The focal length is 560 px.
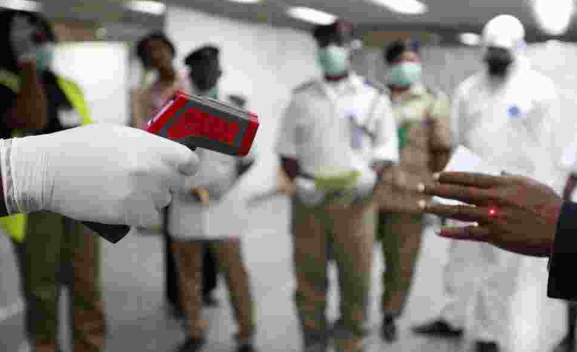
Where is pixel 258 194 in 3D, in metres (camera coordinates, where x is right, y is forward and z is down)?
(-0.31, 5.64, 0.19)

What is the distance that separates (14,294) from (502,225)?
2921mm

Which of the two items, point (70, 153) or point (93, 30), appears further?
point (93, 30)

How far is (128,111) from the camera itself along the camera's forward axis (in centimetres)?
489

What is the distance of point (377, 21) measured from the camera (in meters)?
3.22

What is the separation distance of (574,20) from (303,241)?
1817 millimetres

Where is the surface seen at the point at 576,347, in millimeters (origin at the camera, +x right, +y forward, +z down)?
(1234, 2375, 733)

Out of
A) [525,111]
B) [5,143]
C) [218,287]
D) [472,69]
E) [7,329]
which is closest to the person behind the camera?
[5,143]

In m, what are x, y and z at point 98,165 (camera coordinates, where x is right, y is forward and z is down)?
(-0.27, 0.79, -0.02)

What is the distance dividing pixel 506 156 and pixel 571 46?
6.54 ft

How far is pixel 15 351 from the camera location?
2280mm

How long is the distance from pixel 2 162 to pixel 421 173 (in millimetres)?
2091

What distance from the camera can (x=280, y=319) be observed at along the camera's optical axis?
2.67 metres

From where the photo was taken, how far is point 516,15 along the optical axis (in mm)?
1998

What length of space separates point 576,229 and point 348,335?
1.48 m

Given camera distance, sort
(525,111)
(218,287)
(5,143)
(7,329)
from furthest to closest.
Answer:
(218,287)
(7,329)
(525,111)
(5,143)

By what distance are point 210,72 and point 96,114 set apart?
136 inches

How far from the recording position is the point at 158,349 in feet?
7.57

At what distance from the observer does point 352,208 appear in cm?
206

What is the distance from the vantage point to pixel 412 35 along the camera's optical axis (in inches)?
113

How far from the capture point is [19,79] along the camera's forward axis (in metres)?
1.77

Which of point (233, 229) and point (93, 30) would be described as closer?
point (233, 229)

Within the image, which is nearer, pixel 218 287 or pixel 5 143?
pixel 5 143
